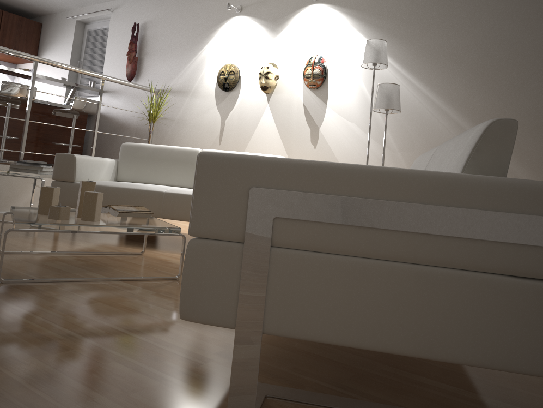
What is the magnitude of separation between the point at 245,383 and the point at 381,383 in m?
0.47

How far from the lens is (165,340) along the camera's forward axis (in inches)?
61.8

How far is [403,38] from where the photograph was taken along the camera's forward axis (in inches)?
155

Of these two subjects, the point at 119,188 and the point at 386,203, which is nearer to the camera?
the point at 386,203

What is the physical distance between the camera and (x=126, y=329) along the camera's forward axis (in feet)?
5.36

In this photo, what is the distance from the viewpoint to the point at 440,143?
3.78m

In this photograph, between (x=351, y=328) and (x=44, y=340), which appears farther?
(x=44, y=340)

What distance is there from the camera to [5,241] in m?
2.03

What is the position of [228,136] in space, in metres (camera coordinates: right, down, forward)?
(-0.46, -0.72, 5.05)

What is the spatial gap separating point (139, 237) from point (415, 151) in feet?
7.54

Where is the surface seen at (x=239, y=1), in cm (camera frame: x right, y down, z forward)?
(-36, -222, 501)

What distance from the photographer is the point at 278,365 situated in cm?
146

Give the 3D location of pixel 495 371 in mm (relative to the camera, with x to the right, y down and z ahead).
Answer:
(704, 516, 1592)

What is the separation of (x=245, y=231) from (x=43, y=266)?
1711 mm

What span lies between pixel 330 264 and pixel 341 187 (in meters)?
0.17

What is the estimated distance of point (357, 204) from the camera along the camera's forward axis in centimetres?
106

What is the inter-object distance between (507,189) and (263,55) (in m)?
4.12

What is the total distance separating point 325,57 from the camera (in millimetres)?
4384

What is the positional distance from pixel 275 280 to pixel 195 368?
0.45 meters

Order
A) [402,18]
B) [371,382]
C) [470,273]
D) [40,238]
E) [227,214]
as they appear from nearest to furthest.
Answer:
[470,273]
[227,214]
[371,382]
[40,238]
[402,18]

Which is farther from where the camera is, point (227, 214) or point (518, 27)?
point (518, 27)

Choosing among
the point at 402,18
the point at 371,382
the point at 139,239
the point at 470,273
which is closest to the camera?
the point at 470,273

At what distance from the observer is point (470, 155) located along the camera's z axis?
118 cm
